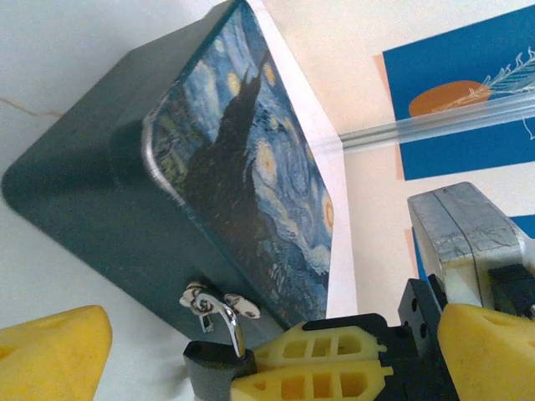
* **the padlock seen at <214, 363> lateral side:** left
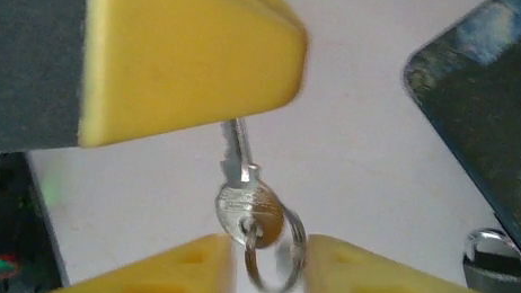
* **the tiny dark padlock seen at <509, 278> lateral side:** right
